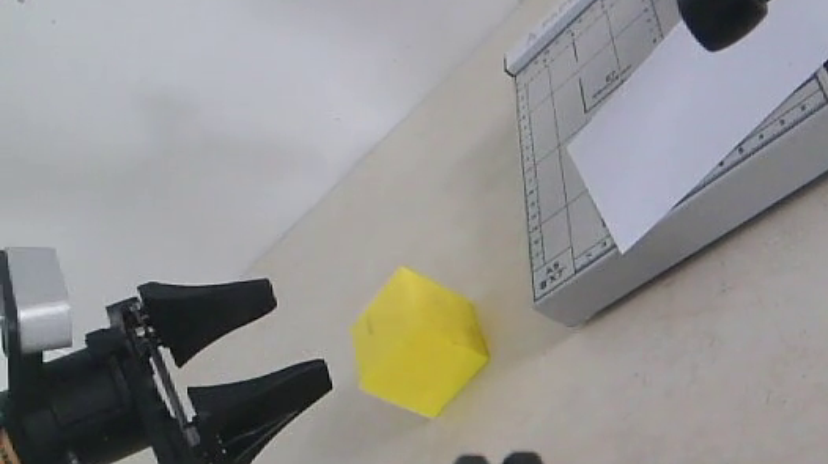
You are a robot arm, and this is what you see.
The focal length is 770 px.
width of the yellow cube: 8.0cm.
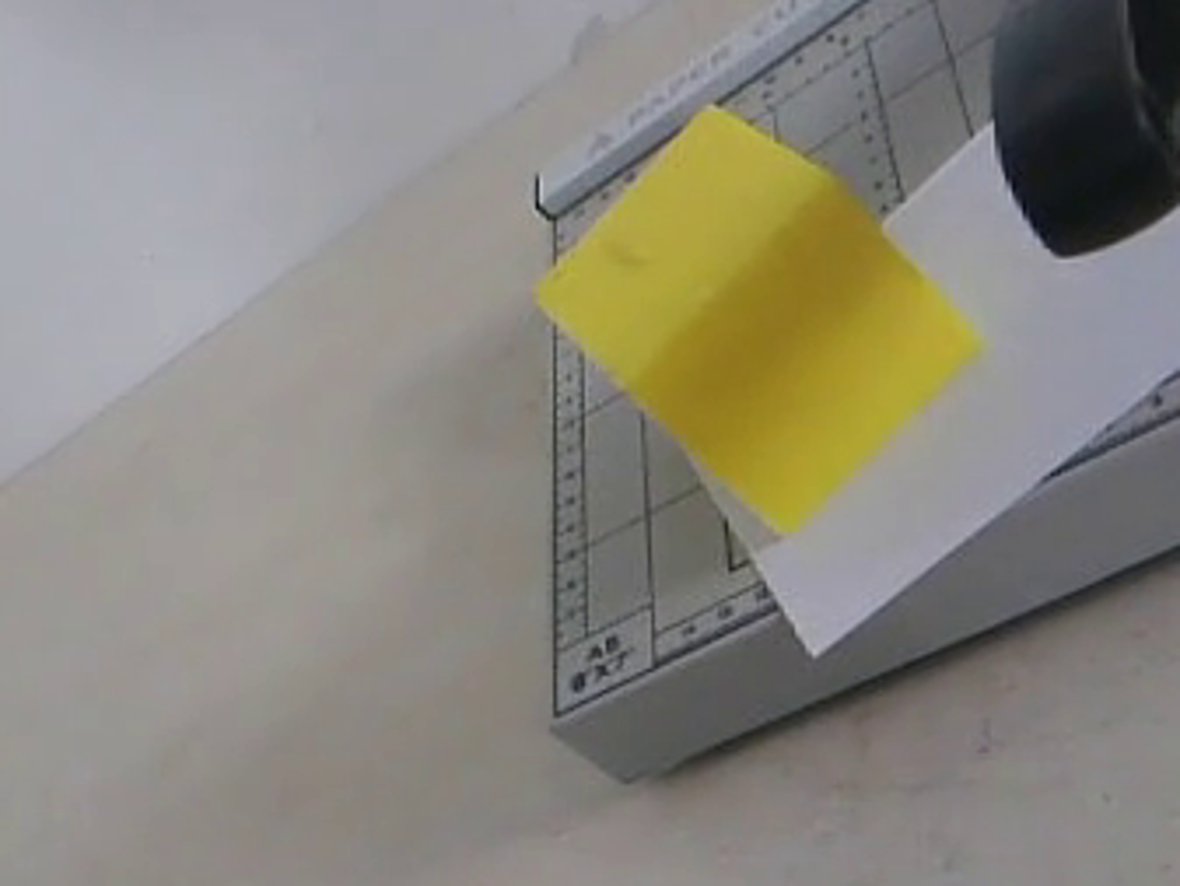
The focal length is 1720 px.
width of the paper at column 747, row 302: 8.2cm.
